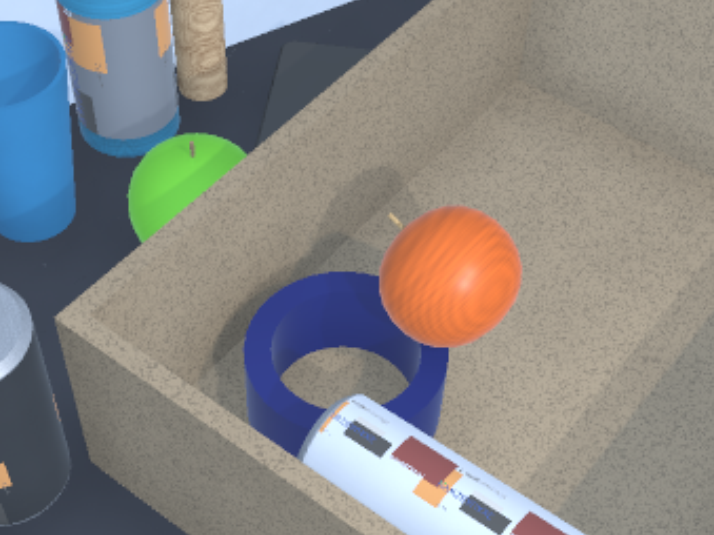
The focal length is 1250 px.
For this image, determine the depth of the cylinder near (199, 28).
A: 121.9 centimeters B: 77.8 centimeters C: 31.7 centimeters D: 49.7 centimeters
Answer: B: 77.8 centimeters
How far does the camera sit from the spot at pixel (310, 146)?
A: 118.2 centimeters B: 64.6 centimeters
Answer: B: 64.6 centimeters
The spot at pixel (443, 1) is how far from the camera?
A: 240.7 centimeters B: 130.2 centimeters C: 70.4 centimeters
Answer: C: 70.4 centimeters
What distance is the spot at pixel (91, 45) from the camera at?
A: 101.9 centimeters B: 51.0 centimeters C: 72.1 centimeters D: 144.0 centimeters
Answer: C: 72.1 centimeters
